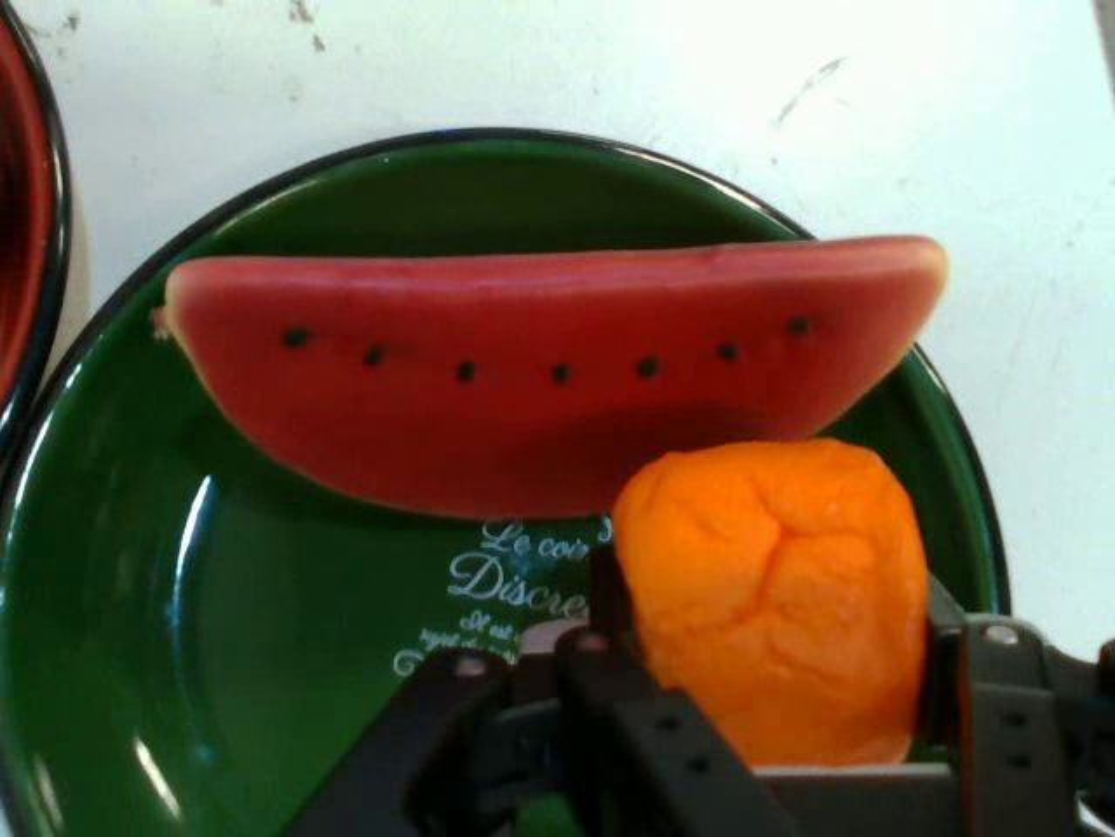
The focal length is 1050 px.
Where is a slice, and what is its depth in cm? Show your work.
Pixel: (539, 375)
Edge pixels: (208, 392), (889, 372)
Apparent span = sqrt((889 - 208)^2 + (392 - 372)^2) = 681 px
Real span: about 14.1 cm
Depth = focal length * real span / apparent span = 1050 * 14.1 / 681 = 21.7 cm
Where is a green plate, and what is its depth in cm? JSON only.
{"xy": [209, 593], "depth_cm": 25.5}
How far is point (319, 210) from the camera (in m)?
0.259
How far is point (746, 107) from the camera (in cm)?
30.5
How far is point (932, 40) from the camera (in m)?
0.315
